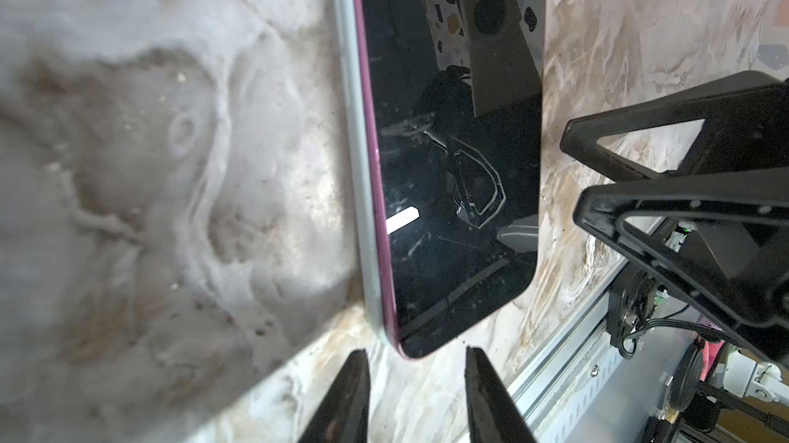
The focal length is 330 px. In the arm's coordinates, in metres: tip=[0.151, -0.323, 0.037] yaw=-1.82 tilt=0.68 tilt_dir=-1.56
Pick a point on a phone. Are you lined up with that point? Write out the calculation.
Phone: pixel (443, 86)
Spot straight below the gripper: (374, 327)
Gap right in the picture ≈ 0.026 m
Gap up in the picture ≈ 0.074 m
Picture right, in the arm's axes = (cos(yaw), sin(yaw)) = (cos(-1.82), sin(-1.82)) = (-0.247, -0.969)
Picture up, in the arm's axes = (-sin(yaw), cos(yaw)) = (0.969, -0.247)
Move = gap right × picture right + gap up × picture up = 0.026 × (-0.247, -0.969) + 0.074 × (0.969, -0.247) = (0.065, -0.043) m
New position = tip + move = (0.151, -0.323) + (0.065, -0.043) = (0.216, -0.366) m
Distance to move = √(0.065² + (-0.043)²) = 0.078 m
Lined up (within 0.02 m)? 0.078 ≥ 0.02, so no
